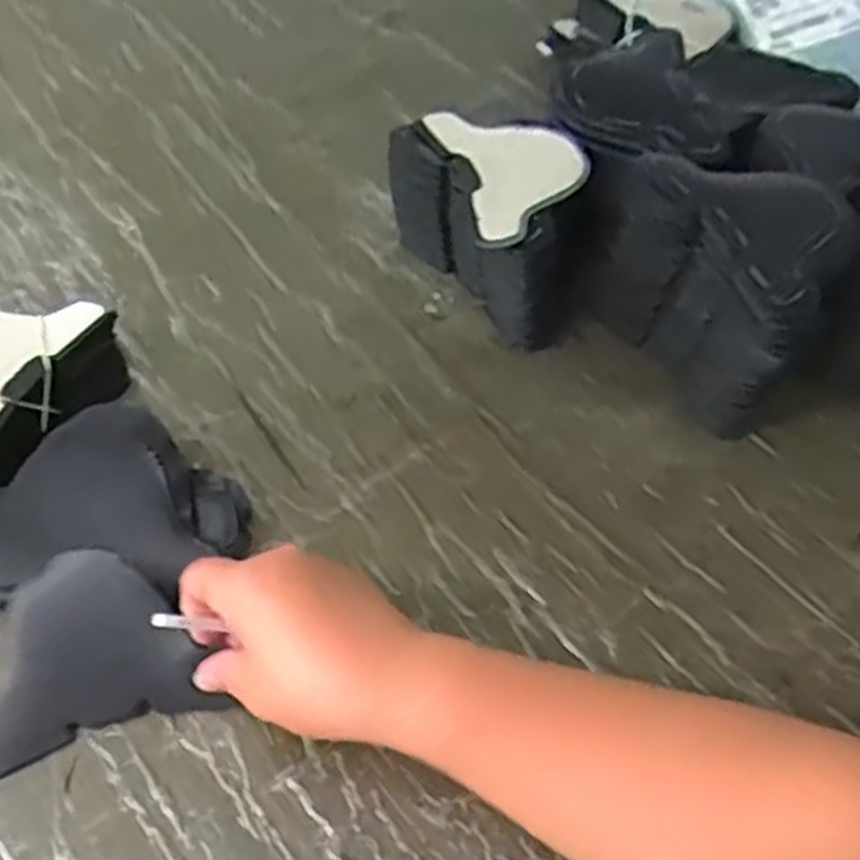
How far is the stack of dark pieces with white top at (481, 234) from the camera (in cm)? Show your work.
Endpoints: (526, 119), (526, 349)
Actual span ≈ 15.0 cm
Span in pixels = 349 - 119 = 230 px
Focal length ≈ 890 px
Distance = focal length * actual span / span in pixels = 890 * 15.0 / 230 = 58.0 cm
